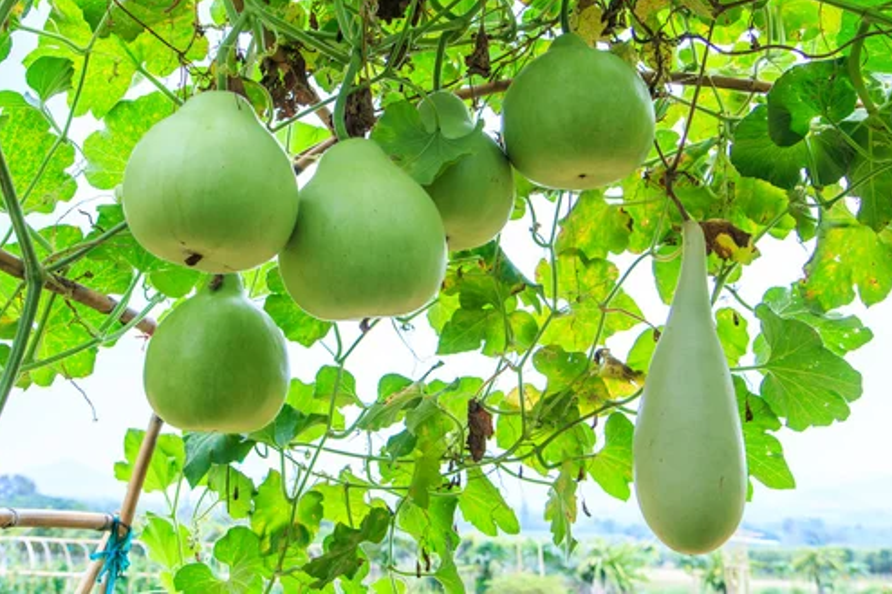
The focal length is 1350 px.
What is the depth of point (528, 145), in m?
1.312
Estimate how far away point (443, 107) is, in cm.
140.1
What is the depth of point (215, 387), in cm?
131.1
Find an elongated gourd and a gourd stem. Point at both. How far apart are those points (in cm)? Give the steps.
Elongated gourd: at (688, 423), depth ~ 130.6 cm
Gourd stem: at (345, 92), depth ~ 129.3 cm
Difference across the image ~ 46.0 cm
Depth difference = 130.6 - 129.3 = 1.3 cm
Straight-line distance = sqrt(difference across the image**2 + depth difference**2) = sqrt(46.0**2 + 1.3**2) = 46.0 cm
